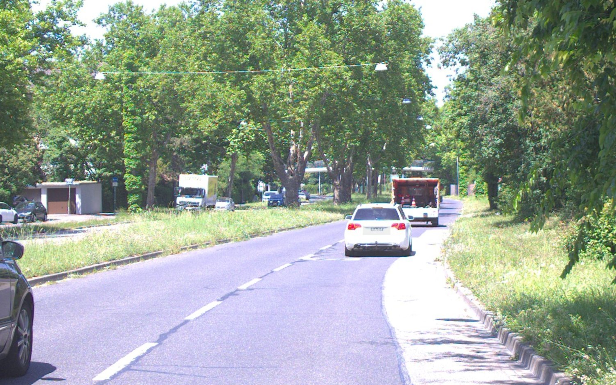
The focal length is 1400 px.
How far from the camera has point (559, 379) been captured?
37.7 ft

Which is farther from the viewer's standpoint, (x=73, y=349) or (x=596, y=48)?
(x=73, y=349)

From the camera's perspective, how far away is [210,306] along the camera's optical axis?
2047cm

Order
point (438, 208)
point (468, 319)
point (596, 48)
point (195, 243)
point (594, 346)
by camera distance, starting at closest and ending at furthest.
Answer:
point (596, 48) < point (594, 346) < point (468, 319) < point (195, 243) < point (438, 208)

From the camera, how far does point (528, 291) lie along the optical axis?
19.2m

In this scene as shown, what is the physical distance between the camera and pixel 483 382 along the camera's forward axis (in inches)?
478

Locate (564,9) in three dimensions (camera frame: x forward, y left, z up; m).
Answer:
(10.92, -2.00, 1.42)

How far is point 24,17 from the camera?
55.5 metres

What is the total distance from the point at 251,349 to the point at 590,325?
3.49 meters

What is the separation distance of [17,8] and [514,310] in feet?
164

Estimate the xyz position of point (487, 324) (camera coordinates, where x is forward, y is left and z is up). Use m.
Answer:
(17.99, -2.31, -1.68)

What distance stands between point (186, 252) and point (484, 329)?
66.8ft

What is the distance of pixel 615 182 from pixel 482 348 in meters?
3.38

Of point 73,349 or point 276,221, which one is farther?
point 276,221

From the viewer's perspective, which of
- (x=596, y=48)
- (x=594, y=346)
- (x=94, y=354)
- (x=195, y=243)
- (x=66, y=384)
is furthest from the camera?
(x=195, y=243)

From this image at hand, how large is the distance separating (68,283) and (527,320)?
1205 cm

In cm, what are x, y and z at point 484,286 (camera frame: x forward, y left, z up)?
(2251, -283, -151)

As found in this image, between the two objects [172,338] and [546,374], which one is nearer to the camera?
[546,374]

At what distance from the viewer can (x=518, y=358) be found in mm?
14079

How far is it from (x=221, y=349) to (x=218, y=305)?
6212 mm

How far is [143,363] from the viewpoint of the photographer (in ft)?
43.2

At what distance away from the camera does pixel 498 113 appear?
1901 inches

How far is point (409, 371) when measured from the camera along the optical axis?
13.0 meters
